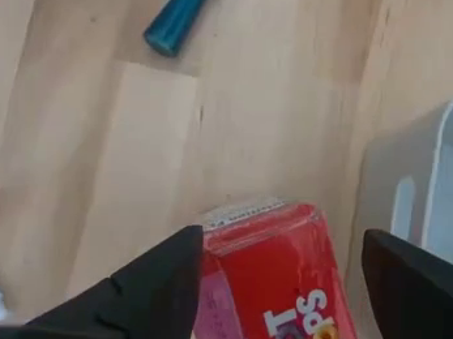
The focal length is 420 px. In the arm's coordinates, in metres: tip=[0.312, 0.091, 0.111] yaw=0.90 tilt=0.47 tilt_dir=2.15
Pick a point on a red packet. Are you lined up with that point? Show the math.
Red packet: at (273, 329)
Where the gripper would land: (287, 240)
Gap right in the image ≈ -0.003 m
Gap up in the image ≈ -0.023 m
Image right, in the arm's axes = (cos(yaw), sin(yaw)) = (cos(0.90), sin(0.90)) = (0.622, 0.783)
Image up, in the arm's axes = (-sin(yaw), cos(yaw)) = (-0.783, 0.622)
Move = gap right × image right + gap up × image up = -0.003 × (0.622, 0.783) + (-0.023) × (-0.783, 0.622) = (0.016, -0.017) m
Target = tip + move = (0.312, 0.091) + (0.016, -0.017) = (0.328, 0.074) m
Length of the move = √(0.016² + (-0.017)²) = 0.023 m
Lined up (within 0.02 m)? 0.023 ≥ 0.02, so no
